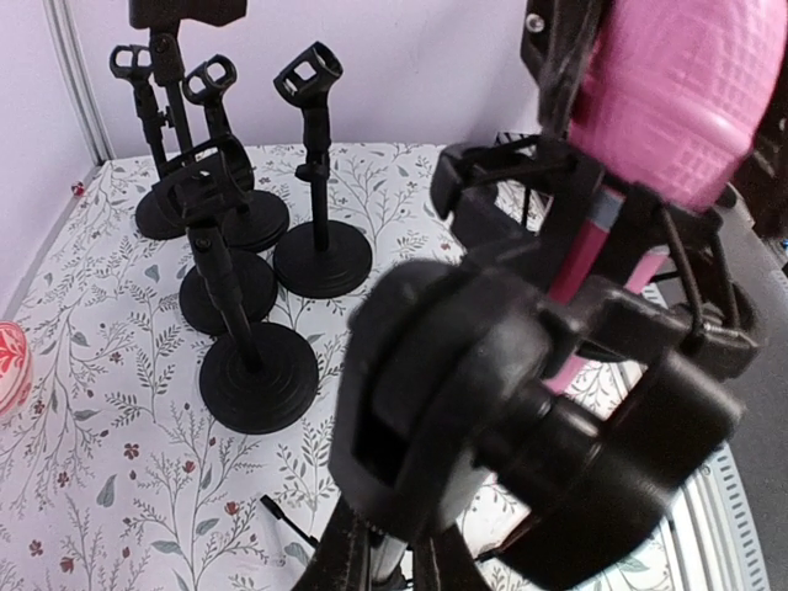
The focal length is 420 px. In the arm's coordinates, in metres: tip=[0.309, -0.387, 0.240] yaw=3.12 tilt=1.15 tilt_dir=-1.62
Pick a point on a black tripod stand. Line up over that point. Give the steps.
Black tripod stand: at (259, 374)
Spot straight below the gripper: (370, 561)
Gap right in the picture ≈ -0.102 m
Gap up in the picture ≈ 0.151 m
Picture right, in the arm's axes = (cos(yaw), sin(yaw)) = (cos(3.12), sin(3.12)) = (-1.000, 0.022)
Picture up, in the arm's axes = (-sin(yaw), cos(yaw)) = (-0.022, -1.000)
Move = gap right * picture right + gap up * picture up = -0.102 * (-1.000, 0.022) + 0.151 * (-0.022, -1.000) = (0.099, -0.153) m
Target = tip + move = (0.309, -0.387) + (0.099, -0.153) = (0.408, -0.540) m
Length of the move = sqrt(0.099^2 + (-0.153)^2) = 0.182 m
Already lined up (within 0.02 m)? 0.182 >= 0.02, so no
